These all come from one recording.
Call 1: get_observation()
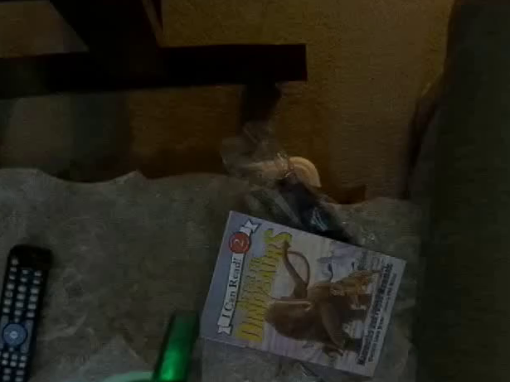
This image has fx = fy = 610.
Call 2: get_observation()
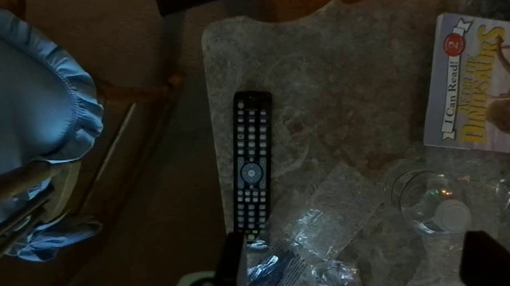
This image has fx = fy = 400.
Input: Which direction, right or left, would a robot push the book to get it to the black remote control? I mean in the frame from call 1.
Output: left
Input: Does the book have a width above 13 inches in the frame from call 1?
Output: nope
